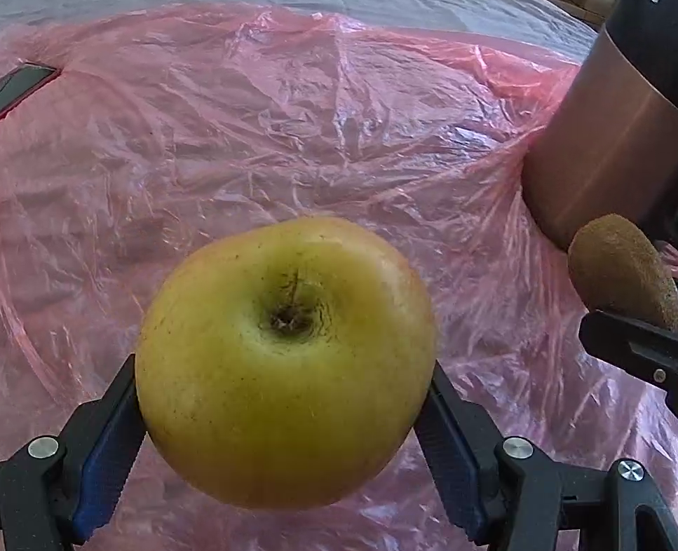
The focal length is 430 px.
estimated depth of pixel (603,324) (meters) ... 0.135
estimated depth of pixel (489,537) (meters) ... 0.066
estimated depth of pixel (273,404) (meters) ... 0.075
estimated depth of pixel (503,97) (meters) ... 0.388
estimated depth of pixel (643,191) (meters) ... 0.242
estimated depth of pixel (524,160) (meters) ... 0.339
